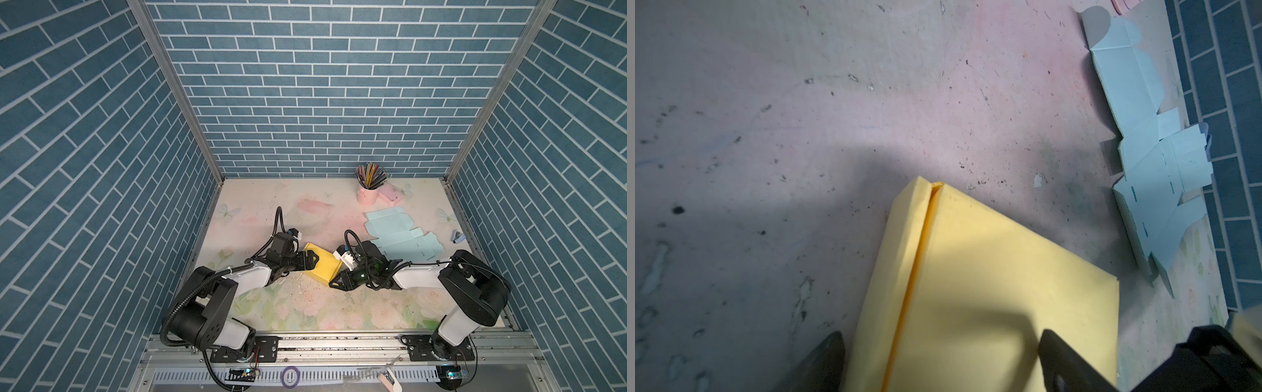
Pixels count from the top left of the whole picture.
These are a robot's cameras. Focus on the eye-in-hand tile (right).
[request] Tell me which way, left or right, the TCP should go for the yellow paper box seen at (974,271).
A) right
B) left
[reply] A
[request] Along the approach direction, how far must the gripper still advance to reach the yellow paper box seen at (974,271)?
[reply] 0.007 meters
